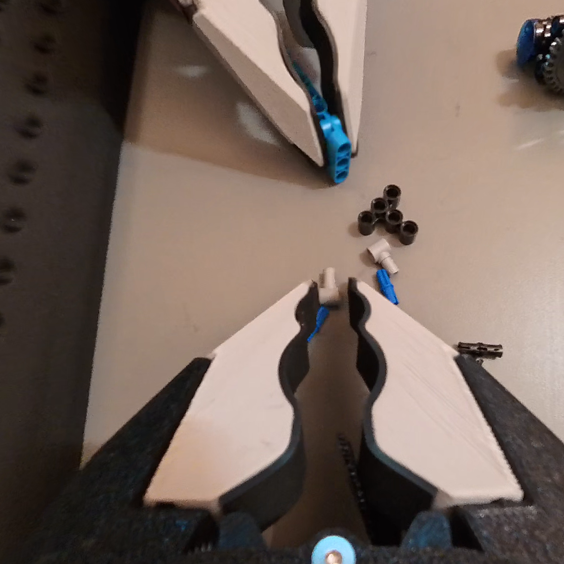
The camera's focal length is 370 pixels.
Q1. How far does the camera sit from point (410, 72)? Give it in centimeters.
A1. 18.3 centimeters

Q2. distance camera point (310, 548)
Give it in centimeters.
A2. 5.0 centimeters

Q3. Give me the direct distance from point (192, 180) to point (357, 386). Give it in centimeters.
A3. 12.0 centimeters

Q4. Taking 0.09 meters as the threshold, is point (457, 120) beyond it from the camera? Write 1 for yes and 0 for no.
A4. 1

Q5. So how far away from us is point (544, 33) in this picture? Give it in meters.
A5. 0.157 meters

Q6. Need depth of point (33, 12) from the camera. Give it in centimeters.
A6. 20.2 centimeters

